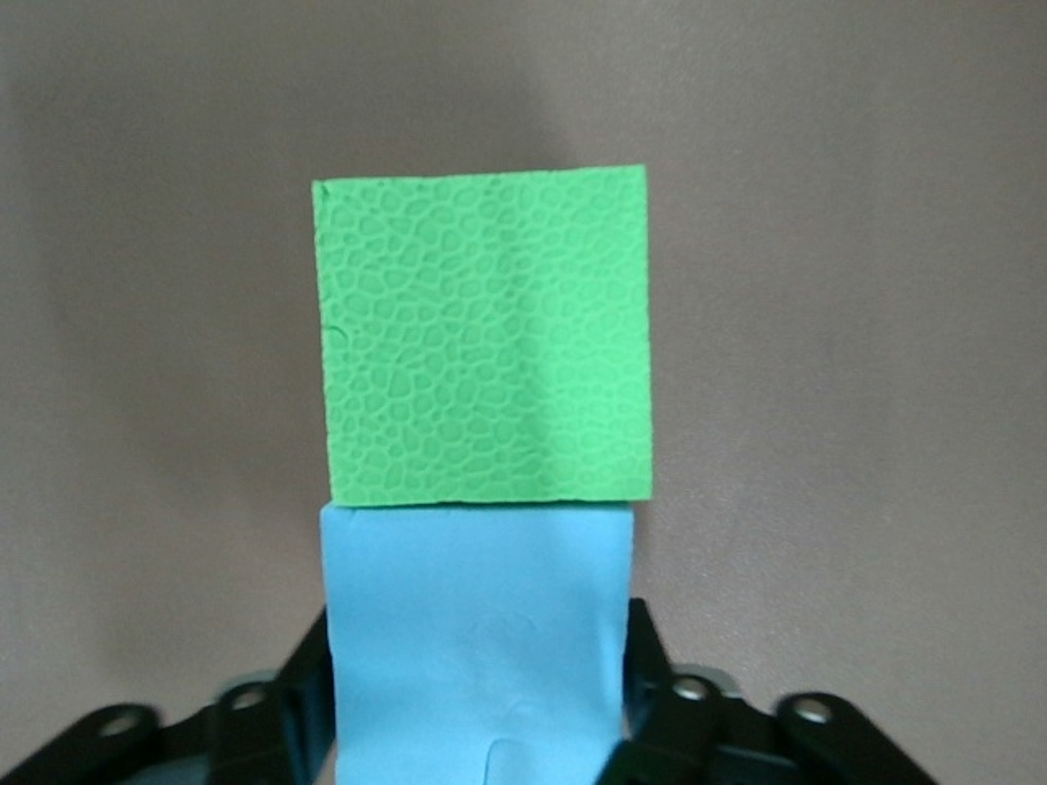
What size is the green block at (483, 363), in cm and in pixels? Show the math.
Actual span: about 5.8 cm
Edges: (479, 175), (487, 501)
Span in pixels = sqrt((487 - 479)^2 + (501 - 175)^2) = 326 px
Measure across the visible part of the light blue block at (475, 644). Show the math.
Actual span: about 5.5 cm
Edges: (331, 644), (622, 644)
Span in pixels = 622 - 331 = 291 px
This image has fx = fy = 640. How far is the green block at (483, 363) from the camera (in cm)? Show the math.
Depth = focal length * actual span / span in pixels = 640 * 5.8 / 326 = 11.4 cm
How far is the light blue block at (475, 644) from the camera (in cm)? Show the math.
Depth = focal length * actual span / span in pixels = 640 * 5.5 / 291 = 12.1 cm
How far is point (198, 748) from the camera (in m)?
0.10
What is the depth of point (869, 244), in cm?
16.9
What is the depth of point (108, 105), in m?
0.17
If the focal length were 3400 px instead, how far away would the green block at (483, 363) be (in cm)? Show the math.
Depth = focal length * actual span / span in pixels = 3400 * 5.8 / 326 = 60.5 cm
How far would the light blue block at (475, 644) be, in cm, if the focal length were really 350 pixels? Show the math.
Depth = focal length * actual span / span in pixels = 350 * 5.5 / 291 = 6.6 cm
